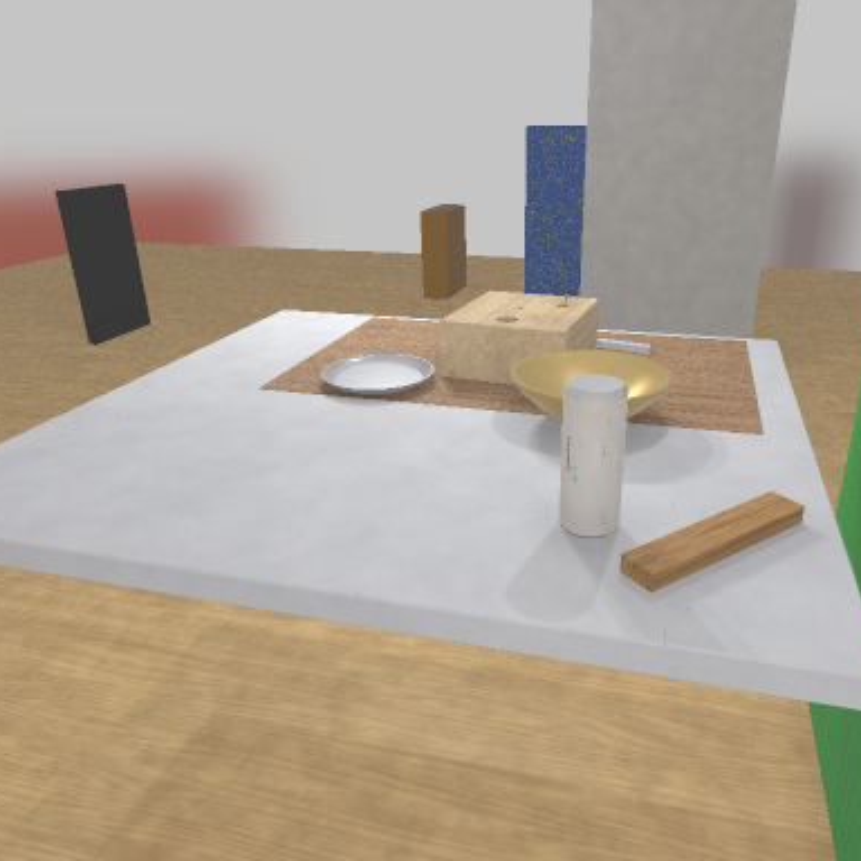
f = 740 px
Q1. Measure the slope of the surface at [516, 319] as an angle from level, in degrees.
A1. 3

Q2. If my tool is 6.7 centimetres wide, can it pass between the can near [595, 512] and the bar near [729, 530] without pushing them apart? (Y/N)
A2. N

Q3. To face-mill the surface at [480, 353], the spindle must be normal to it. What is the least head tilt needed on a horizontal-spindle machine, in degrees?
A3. 0

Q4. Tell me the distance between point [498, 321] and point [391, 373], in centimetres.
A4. 16.9

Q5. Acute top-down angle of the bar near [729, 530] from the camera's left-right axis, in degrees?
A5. 30

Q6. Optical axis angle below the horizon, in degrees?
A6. 23

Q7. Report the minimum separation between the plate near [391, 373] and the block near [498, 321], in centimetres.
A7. 1.0

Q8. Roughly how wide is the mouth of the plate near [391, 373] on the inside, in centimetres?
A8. 14.7

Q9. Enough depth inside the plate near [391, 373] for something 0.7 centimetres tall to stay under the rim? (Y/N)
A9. Y

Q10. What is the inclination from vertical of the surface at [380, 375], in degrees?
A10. 88

